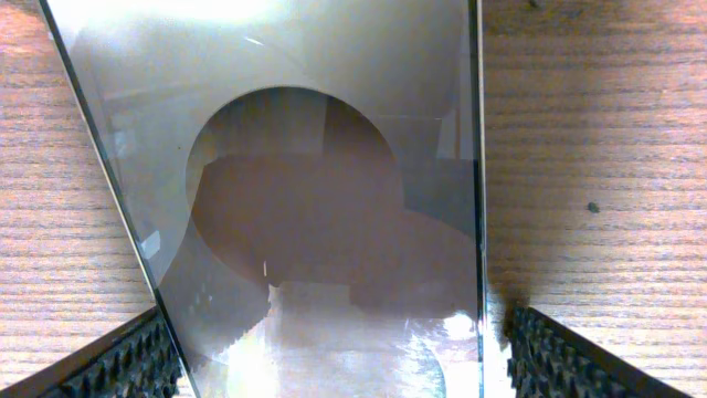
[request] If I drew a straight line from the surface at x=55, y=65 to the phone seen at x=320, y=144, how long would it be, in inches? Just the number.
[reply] 2.3
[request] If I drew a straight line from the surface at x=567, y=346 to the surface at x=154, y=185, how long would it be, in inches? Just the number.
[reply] 3.8
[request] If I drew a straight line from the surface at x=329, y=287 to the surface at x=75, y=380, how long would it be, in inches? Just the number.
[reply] 2.1
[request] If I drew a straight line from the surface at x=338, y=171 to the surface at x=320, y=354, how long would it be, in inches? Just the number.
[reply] 2.1
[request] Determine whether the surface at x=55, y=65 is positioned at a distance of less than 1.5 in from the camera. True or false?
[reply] False
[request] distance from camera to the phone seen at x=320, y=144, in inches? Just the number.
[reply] 3.1
